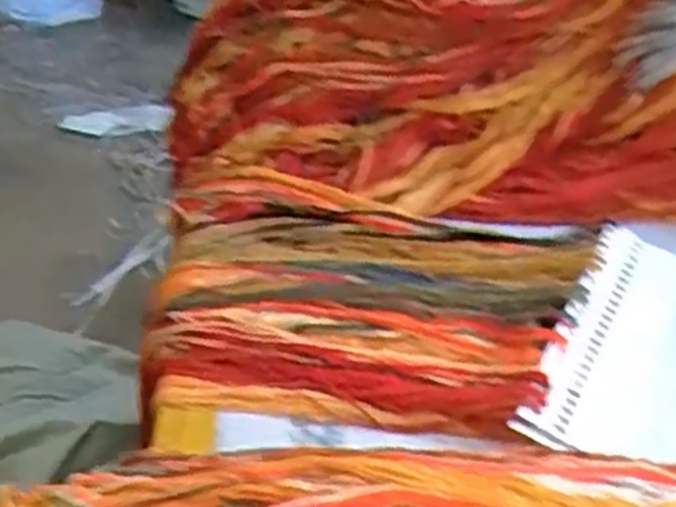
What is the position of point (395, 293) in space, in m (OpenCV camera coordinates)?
(0.051, 0.035, 0.809)

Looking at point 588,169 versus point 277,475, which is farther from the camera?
point 588,169

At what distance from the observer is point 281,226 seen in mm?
874

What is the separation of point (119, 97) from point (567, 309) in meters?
1.737

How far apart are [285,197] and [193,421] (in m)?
0.249

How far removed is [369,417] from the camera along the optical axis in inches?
28.17

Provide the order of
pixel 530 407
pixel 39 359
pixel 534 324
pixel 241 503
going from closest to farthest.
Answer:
pixel 241 503, pixel 530 407, pixel 534 324, pixel 39 359

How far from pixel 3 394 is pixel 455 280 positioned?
749 millimetres

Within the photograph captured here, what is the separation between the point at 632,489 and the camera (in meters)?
0.528

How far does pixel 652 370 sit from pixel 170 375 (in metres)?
0.406

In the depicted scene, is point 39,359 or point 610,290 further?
point 39,359

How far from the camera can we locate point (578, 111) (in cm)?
90.0

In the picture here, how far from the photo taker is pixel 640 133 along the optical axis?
906mm

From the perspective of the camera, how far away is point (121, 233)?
188.1 centimetres

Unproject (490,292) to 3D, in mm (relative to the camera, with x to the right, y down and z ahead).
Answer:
(135, 34, 801)

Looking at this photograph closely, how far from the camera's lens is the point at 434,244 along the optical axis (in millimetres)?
869

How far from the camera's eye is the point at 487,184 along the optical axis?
0.915 meters

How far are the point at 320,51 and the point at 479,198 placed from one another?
0.216 metres

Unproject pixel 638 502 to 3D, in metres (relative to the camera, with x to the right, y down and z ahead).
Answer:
(0.177, 0.147, 0.521)

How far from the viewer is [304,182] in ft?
2.944

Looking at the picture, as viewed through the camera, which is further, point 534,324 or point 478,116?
point 478,116

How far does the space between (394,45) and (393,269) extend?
8.51 inches

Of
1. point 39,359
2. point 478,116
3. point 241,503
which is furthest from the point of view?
point 39,359
